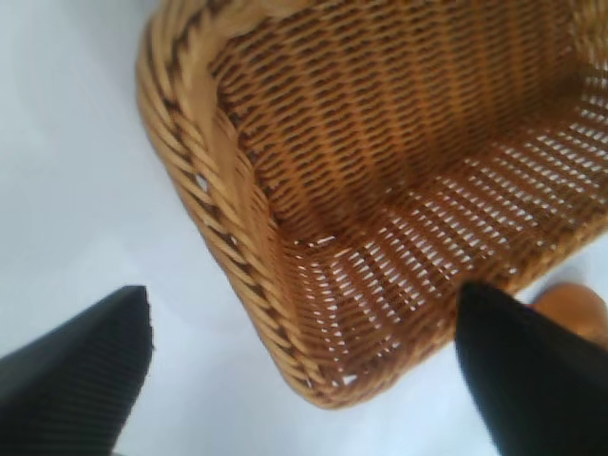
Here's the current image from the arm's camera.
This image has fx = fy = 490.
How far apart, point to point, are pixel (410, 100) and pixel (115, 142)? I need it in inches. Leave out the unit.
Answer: 6.1
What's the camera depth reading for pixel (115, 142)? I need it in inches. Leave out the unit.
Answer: 8.9
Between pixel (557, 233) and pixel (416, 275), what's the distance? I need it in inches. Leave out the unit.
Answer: 3.0
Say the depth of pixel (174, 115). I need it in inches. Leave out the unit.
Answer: 5.6
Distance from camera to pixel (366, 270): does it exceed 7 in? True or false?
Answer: True
